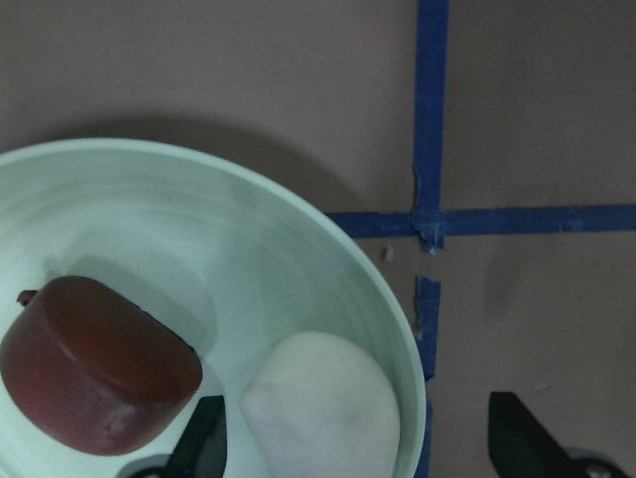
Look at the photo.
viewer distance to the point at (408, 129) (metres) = 0.16
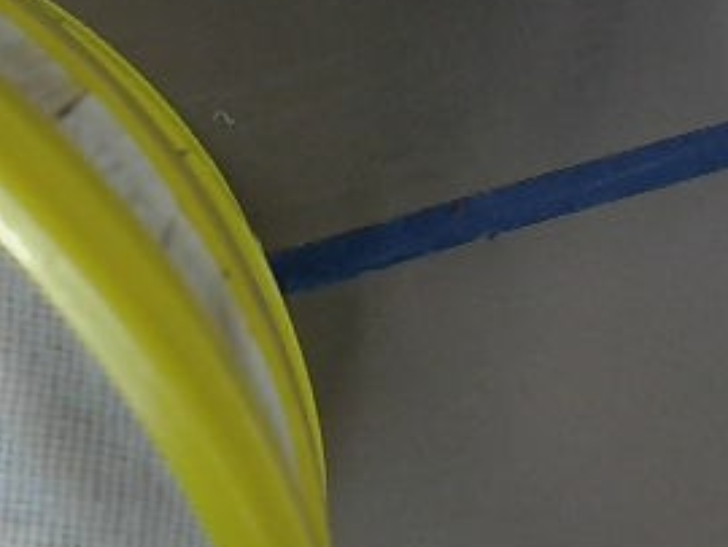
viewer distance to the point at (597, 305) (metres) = 0.29
